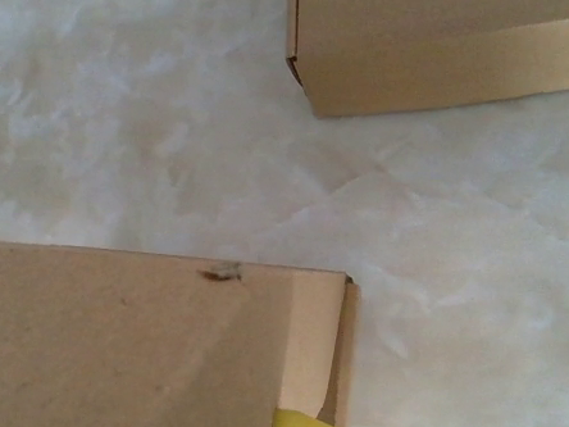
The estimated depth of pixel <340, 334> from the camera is 0.243 m.
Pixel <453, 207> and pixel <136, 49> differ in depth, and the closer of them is pixel <453, 207>.
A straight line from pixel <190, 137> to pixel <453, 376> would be 0.196 m long.
